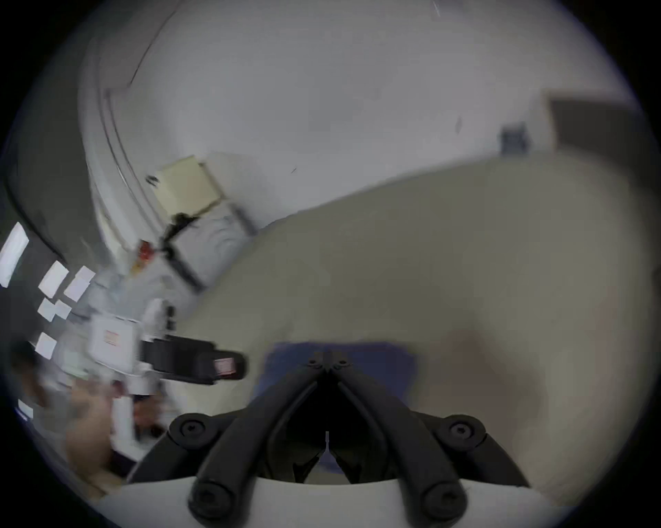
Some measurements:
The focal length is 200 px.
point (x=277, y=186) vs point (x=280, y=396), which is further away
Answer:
point (x=277, y=186)
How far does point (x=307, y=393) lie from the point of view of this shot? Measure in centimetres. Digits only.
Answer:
7
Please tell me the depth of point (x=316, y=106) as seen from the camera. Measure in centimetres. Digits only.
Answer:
75
